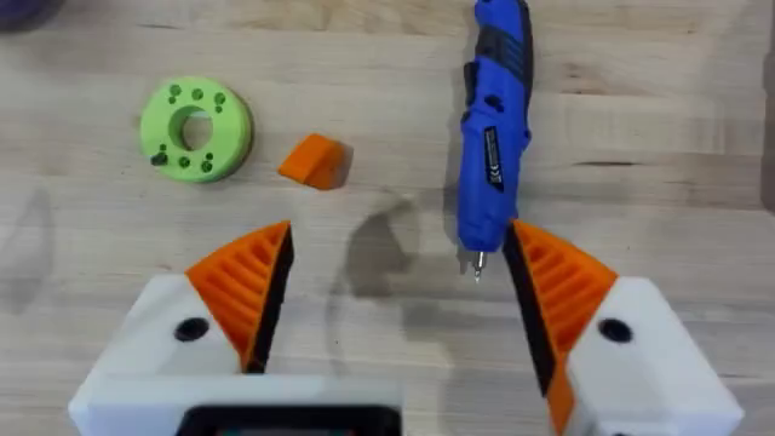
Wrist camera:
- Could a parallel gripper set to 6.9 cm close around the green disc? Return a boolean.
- False
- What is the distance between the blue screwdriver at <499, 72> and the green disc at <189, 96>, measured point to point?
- Estimated: 25.2 cm.
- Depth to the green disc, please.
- It's about 36.7 cm away.
